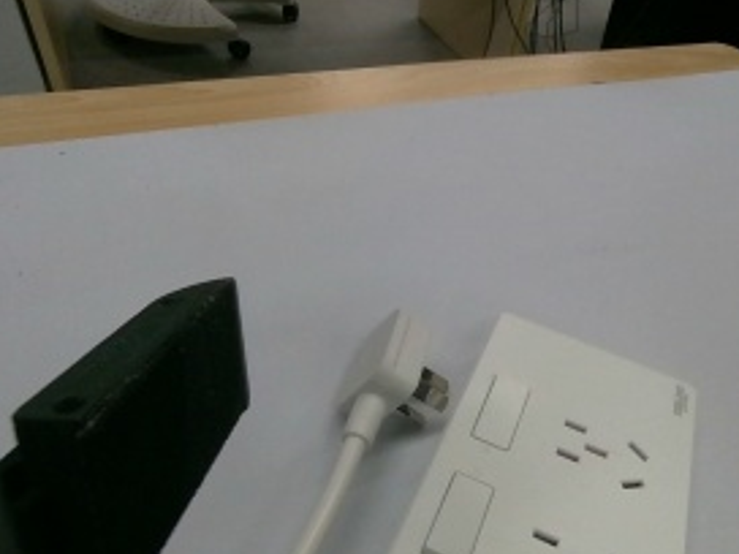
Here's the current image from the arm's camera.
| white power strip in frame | Yes |
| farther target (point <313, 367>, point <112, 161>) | point <112, 161> |
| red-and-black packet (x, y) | Not in frame |
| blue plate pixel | Not in view |
